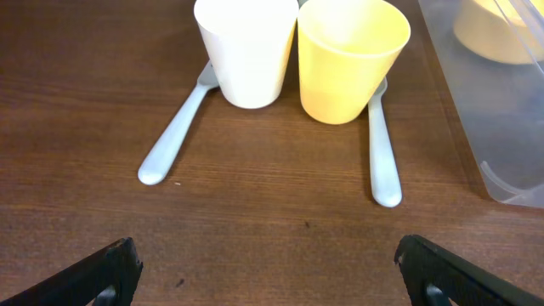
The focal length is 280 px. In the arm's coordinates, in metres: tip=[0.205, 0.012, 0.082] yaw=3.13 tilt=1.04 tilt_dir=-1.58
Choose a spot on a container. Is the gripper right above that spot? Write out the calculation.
Container: pixel (486, 32)
Going straight down, the gripper lands at: (269, 290)
Offset right in the picture ~ 0.209 m
Offset up in the picture ~ 0.225 m
Picture right, in the arm's axes = (cos(yaw), sin(yaw)) = (cos(3.13), sin(3.13)) = (-1.000, 0.012)
Picture up, in the arm's axes = (-sin(yaw), cos(yaw)) = (-0.012, -1.000)
Move = offset right * picture right + offset up * picture up = 0.209 * (-1.000, 0.012) + 0.225 * (-0.012, -1.000) = (-0.212, -0.222) m
New position = tip + move = (0.205, 0.012) + (-0.212, -0.222) = (-0.007, -0.210) m
Distance to move = sqrt((-0.212)**2 + (-0.222)**2) = 0.307 m
Lined up (within 0.02 m)? 0.307 >= 0.02, so no
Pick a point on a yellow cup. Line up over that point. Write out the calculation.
Yellow cup: pixel (354, 31)
Going straight down, the gripper lands at: (269, 290)
Offset right in the picture ~ 0.066 m
Offset up in the picture ~ 0.183 m
Picture right, in the arm's axes = (cos(yaw), sin(yaw)) = (cos(3.13), sin(3.13)) = (-1.000, 0.012)
Picture up, in the arm's axes = (-sin(yaw), cos(yaw)) = (-0.012, -1.000)
Move = offset right * picture right + offset up * picture up = 0.066 * (-1.000, 0.012) + 0.183 * (-0.012, -1.000) = (-0.068, -0.182) m
New position = tip + move = (0.205, 0.012) + (-0.068, -0.182) = (0.137, -0.170) m
Distance to move = sqrt((-0.068)**2 + (-0.182)**2) = 0.194 m
Lined up before the move (within 0.02 m)? 0.194 >= 0.02, so no
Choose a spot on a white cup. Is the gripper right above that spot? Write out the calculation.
White cup: pixel (246, 26)
Going straight down, the gripper lands at: (269, 290)
Offset right in the picture ~ -0.022 m
Offset up in the picture ~ 0.186 m
Picture right, in the arm's axes = (cos(yaw), sin(yaw)) = (cos(3.13), sin(3.13)) = (-1.000, 0.012)
Picture up, in the arm's axes = (-sin(yaw), cos(yaw)) = (-0.012, -1.000)
Move = offset right * picture right + offset up * picture up = -0.022 * (-1.000, 0.012) + 0.186 * (-0.012, -1.000) = (0.020, -0.186) m
New position = tip + move = (0.205, 0.012) + (0.020, -0.186) = (0.225, -0.174) m
Distance to move = sqrt(0.020**2 + (-0.186)**2) = 0.187 m
Lined up (within 0.02 m)? 0.187 >= 0.02, so no
